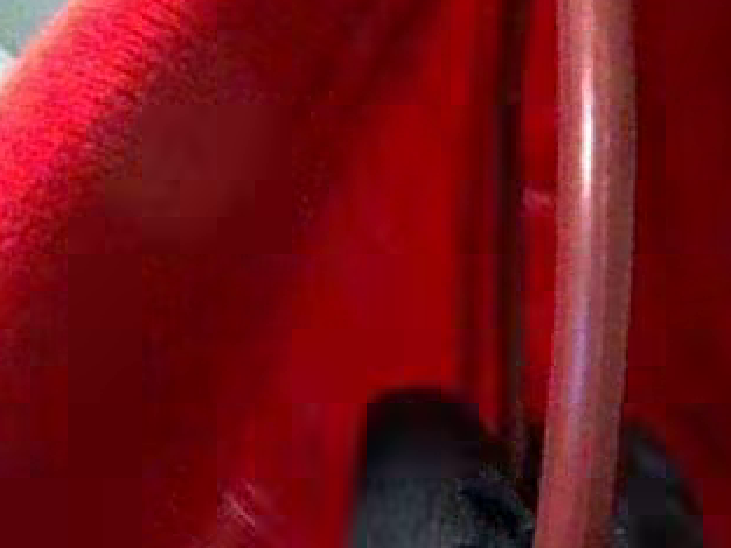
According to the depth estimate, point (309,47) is 8.2 centimeters from the camera.
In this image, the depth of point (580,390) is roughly 6.2 centimeters.
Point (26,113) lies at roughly 7.0 centimeters from the camera.
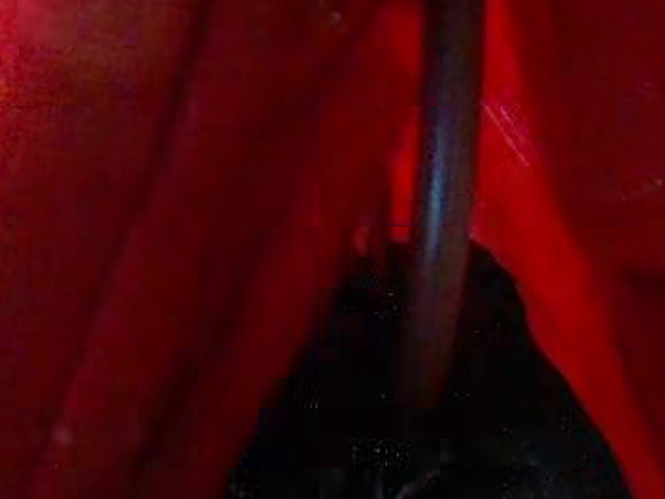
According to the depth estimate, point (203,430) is 6.6 centimeters from the camera.
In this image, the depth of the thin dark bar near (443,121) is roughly 6.3 centimeters.
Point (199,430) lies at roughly 6.6 centimeters from the camera.
